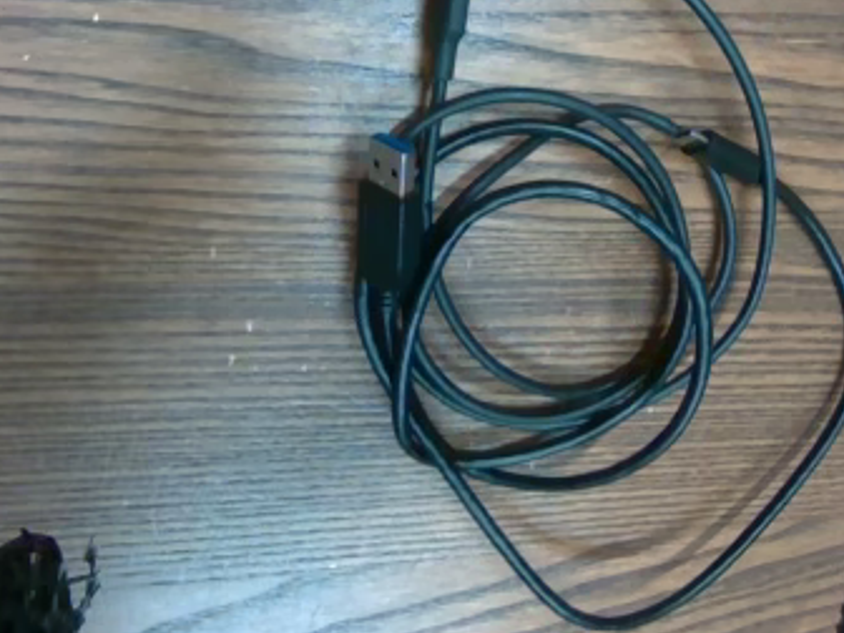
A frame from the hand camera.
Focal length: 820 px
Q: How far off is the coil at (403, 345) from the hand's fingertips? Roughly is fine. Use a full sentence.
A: The gap from the gripper tips to the coil at (403, 345) is around 13 centimeters.
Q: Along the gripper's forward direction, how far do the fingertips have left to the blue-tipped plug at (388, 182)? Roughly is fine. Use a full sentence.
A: Projected onto the approach axis, the distance from the fingertips to the blue-tipped plug at (388, 182) comes to 12 centimeters.
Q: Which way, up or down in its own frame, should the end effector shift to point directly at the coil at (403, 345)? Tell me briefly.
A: Shift down.
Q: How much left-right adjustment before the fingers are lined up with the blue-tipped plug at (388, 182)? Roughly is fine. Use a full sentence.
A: Seen from the wrist camera, the blue-tipped plug at (388, 182) is offset from the fingertips by 2 centimeters to the left.
